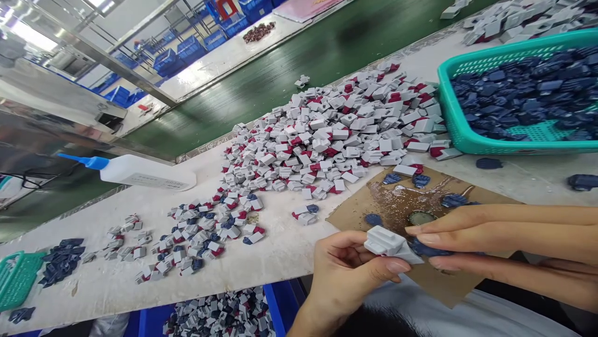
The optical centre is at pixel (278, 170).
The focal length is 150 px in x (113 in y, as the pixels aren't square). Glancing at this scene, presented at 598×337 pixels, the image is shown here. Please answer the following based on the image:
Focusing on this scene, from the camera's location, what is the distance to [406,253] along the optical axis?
110 millimetres

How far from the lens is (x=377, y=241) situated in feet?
0.39

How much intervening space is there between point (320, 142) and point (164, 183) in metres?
0.35

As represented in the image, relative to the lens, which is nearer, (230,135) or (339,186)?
(339,186)

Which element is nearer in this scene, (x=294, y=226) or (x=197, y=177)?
(x=294, y=226)

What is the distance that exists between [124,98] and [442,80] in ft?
9.10

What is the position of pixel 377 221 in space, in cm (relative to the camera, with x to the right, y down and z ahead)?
(13.7, 9.4, 20.5)

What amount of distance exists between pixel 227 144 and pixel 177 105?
0.49 m

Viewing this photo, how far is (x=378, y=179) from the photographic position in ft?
0.77

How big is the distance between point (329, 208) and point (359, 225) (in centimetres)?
5.0

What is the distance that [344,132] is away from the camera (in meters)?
0.24

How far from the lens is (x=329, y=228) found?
0.23 metres

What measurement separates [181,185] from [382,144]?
1.409 feet

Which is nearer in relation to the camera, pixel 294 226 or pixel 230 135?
pixel 294 226

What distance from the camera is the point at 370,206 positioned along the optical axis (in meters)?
0.22

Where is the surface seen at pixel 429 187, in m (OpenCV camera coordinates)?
(0.212, 0.032, 0.207)

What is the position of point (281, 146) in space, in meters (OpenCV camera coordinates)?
(0.007, -0.056, 0.259)

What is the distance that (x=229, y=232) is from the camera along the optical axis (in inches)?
10.56

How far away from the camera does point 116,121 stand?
3.081 feet

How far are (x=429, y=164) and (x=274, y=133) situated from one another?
25.9 centimetres

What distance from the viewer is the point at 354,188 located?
242 millimetres
